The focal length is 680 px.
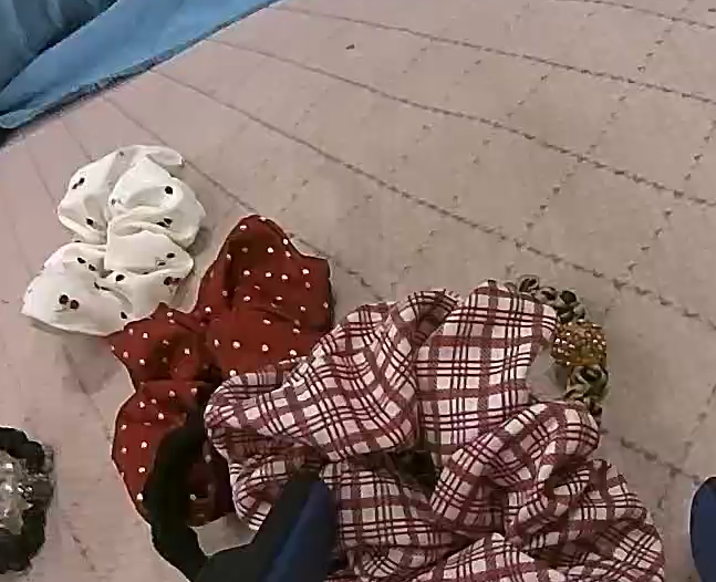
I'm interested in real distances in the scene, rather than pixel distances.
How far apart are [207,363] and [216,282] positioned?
0.078 feet

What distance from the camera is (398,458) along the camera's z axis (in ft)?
0.402

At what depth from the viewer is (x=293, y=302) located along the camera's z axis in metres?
0.195

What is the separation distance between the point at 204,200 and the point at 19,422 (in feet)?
0.430

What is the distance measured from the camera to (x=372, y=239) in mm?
219

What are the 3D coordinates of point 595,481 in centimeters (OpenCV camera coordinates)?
(4.4, 3.6, 11.8)

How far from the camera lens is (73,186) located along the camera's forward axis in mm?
280

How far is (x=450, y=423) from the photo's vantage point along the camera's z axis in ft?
0.396

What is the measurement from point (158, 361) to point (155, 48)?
0.316 metres

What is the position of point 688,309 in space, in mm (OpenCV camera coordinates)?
(78, 4, 147)

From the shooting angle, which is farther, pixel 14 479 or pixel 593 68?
pixel 14 479

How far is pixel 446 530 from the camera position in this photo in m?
0.118

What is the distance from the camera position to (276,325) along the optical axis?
183 mm

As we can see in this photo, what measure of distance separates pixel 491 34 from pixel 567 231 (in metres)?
0.113

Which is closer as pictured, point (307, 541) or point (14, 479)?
point (307, 541)

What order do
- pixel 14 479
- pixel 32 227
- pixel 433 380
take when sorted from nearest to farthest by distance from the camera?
pixel 433 380 < pixel 14 479 < pixel 32 227

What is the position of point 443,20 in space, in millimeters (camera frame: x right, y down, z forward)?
(33, -118, 278)

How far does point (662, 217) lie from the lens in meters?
0.165

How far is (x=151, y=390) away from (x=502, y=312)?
118 millimetres

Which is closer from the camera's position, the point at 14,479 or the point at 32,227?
the point at 14,479

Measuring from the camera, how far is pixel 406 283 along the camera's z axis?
20.1 centimetres

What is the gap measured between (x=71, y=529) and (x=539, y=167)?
204 millimetres

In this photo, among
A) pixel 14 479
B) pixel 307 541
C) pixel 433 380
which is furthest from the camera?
pixel 14 479
